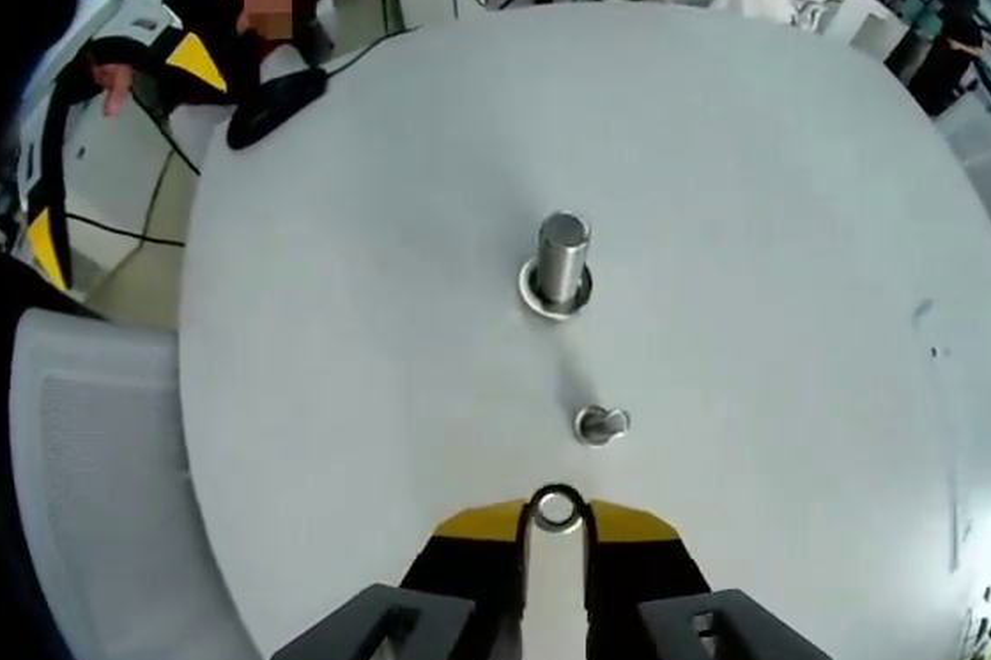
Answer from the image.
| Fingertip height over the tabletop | 4.4 cm |
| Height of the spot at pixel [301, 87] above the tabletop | 1.8 cm |
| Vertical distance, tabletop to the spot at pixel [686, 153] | 0.0 cm |
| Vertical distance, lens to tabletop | 18.1 cm |
